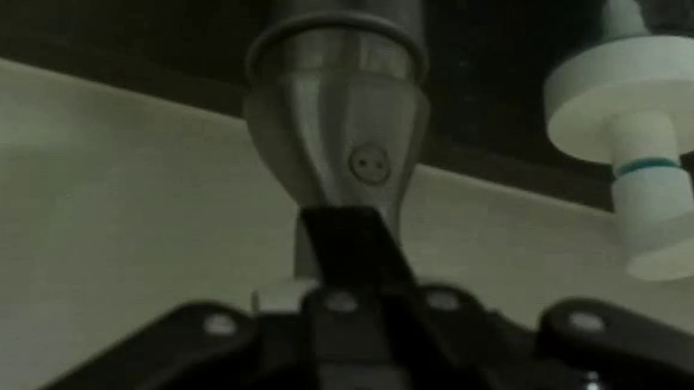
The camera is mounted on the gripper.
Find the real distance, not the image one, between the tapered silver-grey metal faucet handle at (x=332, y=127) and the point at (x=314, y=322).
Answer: roughly 4.0 inches
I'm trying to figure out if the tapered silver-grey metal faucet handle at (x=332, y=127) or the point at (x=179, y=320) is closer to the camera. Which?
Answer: The point at (x=179, y=320) is closest.
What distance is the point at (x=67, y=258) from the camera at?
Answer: Roughly 11.6 inches from the viewpoint.
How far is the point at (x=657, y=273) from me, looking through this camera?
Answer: Close to 11.8 inches.
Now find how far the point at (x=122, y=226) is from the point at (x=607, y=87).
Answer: About 6.7 inches apart.
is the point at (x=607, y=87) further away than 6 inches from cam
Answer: Yes.
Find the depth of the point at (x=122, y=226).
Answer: Close to 12.1 inches.
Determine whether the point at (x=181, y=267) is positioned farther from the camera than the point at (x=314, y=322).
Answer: Yes.
